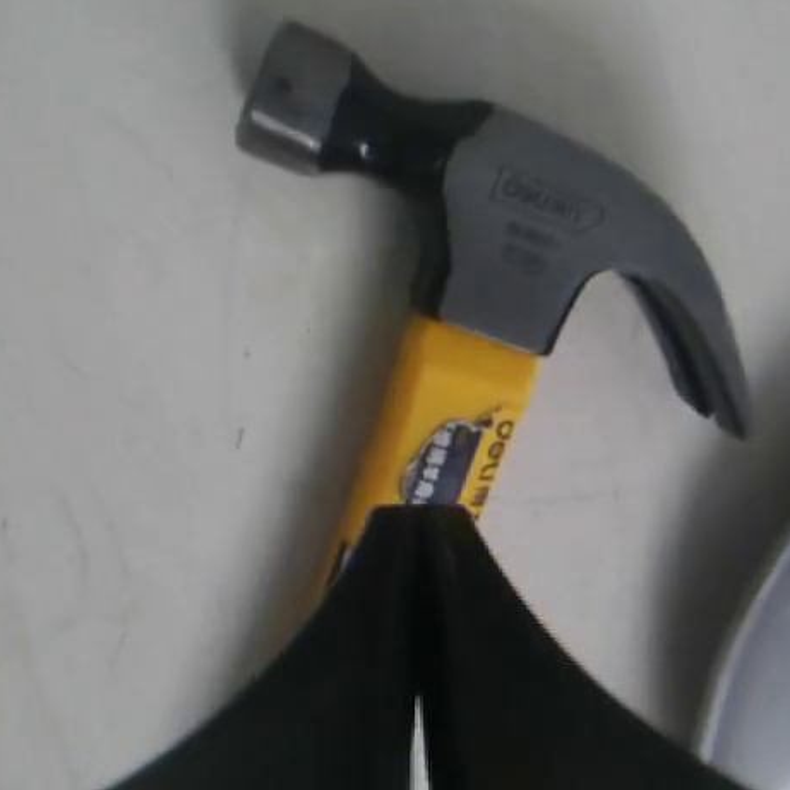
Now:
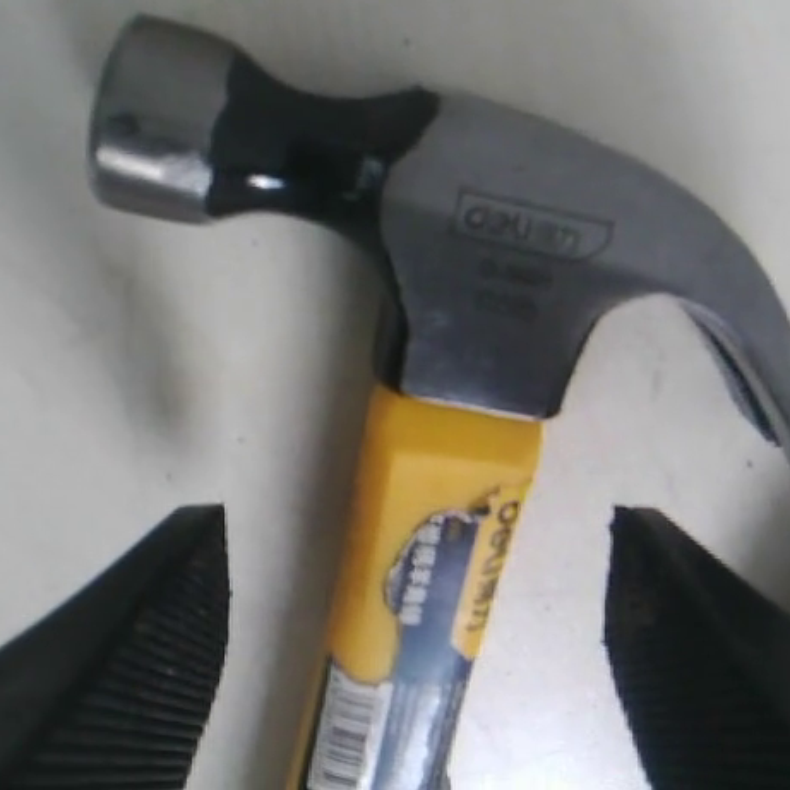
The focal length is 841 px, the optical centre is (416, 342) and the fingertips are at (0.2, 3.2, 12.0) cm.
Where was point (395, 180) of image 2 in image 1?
[457, 155]
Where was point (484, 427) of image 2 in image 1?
[494, 355]
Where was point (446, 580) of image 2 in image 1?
[450, 479]
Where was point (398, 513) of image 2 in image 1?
[421, 416]
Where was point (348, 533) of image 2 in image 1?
[376, 429]
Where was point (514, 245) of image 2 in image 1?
[535, 214]
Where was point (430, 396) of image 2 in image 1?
[459, 323]
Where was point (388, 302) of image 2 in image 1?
[431, 248]
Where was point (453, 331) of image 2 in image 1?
[483, 273]
